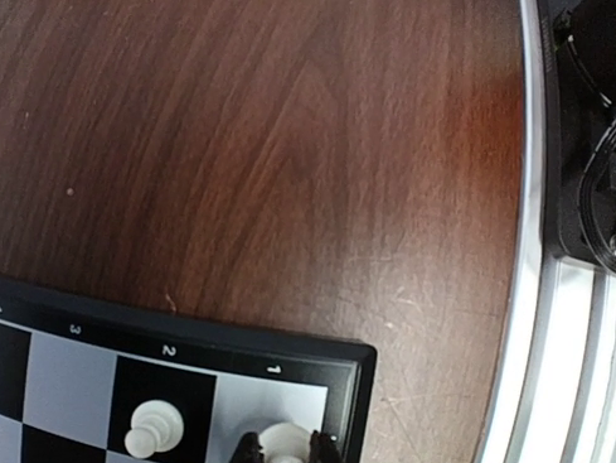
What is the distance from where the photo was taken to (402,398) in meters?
0.137

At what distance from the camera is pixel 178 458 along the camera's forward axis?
0.112m

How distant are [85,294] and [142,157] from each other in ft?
0.177

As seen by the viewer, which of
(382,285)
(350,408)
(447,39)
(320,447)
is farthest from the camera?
(447,39)

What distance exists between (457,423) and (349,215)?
0.086 metres

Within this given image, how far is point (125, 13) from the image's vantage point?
156 mm

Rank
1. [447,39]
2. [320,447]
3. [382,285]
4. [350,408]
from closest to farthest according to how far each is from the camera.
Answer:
1. [320,447]
2. [350,408]
3. [382,285]
4. [447,39]

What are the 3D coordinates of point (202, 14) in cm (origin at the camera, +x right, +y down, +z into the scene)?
(-4.3, -9.1, 15.8)

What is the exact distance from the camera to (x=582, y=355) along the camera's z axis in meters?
0.146

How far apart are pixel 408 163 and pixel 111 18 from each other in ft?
0.458

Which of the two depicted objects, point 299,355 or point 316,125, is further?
point 316,125

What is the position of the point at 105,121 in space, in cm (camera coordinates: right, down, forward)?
(-7.7, -4.2, 14.6)

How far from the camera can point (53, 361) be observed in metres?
0.113

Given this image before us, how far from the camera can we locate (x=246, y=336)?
0.122m

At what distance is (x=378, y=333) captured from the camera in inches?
5.55

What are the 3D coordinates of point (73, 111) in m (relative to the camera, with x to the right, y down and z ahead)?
(-0.092, -0.048, 0.145)

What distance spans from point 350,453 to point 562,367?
3.68 inches

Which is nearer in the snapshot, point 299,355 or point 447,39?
point 299,355

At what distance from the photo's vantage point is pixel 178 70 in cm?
15.2

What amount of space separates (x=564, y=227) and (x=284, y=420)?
4.86 inches

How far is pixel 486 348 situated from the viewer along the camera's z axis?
0.143 meters

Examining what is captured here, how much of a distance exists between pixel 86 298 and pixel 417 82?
146mm

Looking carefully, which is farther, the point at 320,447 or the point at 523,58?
the point at 523,58
